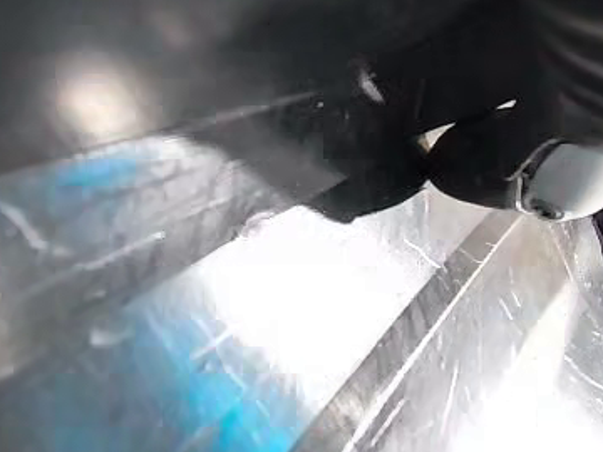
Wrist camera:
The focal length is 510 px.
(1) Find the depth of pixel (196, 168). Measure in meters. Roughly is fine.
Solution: Approximately 0.08 m
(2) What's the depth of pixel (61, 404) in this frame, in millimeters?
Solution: Approximately 64 mm
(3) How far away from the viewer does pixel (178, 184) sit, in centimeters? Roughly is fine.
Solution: Approximately 8 cm
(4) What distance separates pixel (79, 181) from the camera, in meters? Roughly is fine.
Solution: Approximately 0.07 m
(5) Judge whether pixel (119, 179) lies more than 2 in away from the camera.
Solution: Yes
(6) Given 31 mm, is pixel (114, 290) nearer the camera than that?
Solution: No
